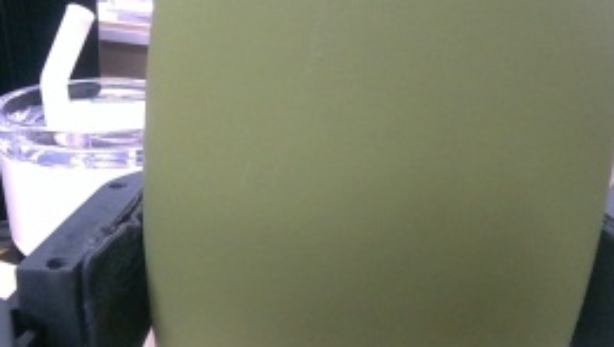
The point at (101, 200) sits 0.09m from the camera.
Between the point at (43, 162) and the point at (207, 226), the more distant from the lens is the point at (43, 162).
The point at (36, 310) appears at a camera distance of 0.07m.
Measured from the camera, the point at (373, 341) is 0.06m away.
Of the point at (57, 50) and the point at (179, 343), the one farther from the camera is the point at (57, 50).
